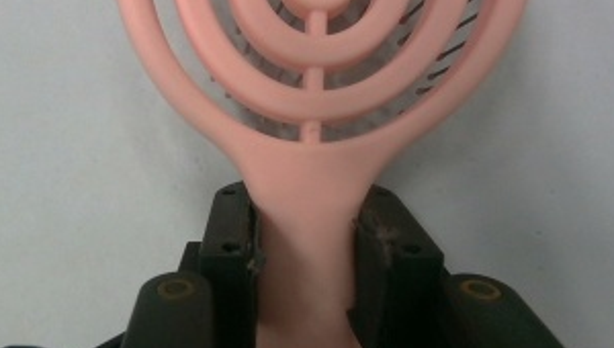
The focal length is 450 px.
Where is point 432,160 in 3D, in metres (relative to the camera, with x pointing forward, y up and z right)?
(0.114, 0.003, 0.030)

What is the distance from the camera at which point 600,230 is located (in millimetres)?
117

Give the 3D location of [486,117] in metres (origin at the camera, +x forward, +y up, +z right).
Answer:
(0.116, 0.014, 0.044)

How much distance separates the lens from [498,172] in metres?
0.115

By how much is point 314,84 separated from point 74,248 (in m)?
0.074

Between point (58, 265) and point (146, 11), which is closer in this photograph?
point (146, 11)

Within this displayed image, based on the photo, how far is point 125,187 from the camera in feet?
0.352

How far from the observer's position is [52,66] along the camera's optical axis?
0.352 ft

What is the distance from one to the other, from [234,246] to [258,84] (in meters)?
0.027

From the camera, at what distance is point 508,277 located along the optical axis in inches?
4.49

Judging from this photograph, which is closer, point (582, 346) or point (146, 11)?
point (146, 11)

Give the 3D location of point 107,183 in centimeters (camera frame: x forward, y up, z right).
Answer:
(10.7, -0.2, -5.0)

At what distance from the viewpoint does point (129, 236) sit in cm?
10.7

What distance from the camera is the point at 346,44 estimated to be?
0.075 m

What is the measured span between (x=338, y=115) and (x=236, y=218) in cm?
2.4

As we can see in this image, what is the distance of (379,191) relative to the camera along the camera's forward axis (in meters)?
0.089

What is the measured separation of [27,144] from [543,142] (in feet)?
0.422

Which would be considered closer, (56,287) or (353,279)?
(353,279)

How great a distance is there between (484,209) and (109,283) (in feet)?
0.311

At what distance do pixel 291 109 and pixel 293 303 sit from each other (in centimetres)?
3.4

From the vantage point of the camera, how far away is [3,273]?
0.339ft
